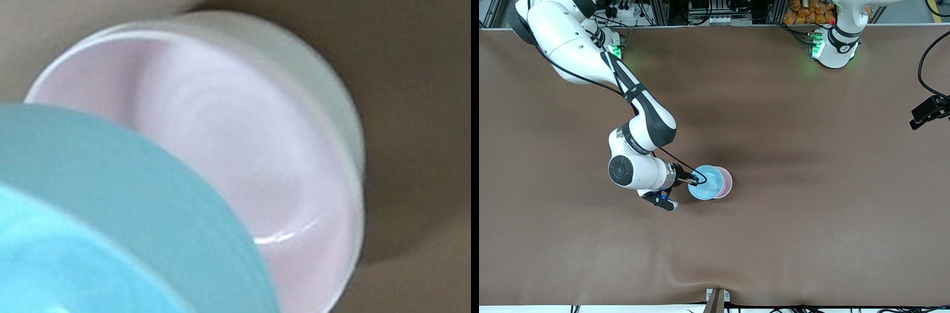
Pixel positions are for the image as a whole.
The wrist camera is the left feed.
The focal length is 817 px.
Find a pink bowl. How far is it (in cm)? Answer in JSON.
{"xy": [259, 150], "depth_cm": 27.0}
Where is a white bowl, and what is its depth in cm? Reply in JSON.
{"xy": [333, 108], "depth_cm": 26.2}
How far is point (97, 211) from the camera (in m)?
0.127
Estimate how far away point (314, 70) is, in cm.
26.7
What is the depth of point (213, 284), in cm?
13.5
